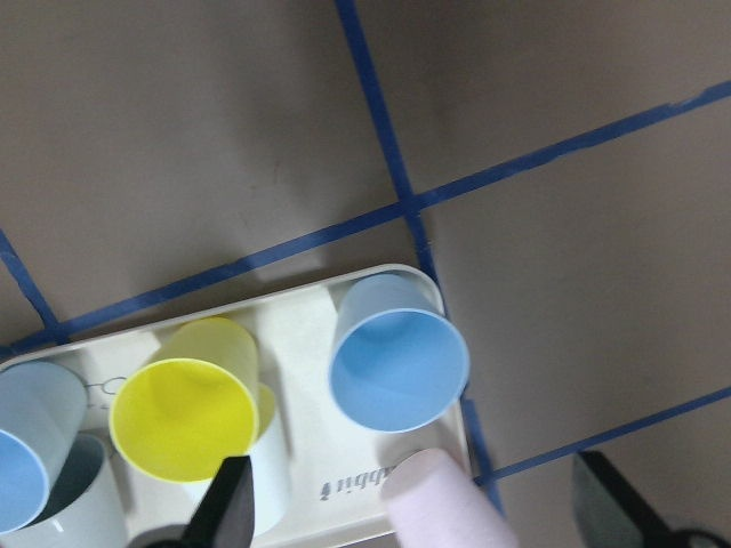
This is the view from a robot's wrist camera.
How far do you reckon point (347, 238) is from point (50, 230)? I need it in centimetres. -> approximately 17.9 centimetres
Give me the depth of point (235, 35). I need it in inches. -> approximately 11.5 inches
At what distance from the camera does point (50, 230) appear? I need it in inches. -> approximately 12.5 inches
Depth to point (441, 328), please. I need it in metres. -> approximately 0.297 metres
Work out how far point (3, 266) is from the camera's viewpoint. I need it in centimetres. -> approximately 32.2 centimetres
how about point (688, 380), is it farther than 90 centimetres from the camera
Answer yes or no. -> no
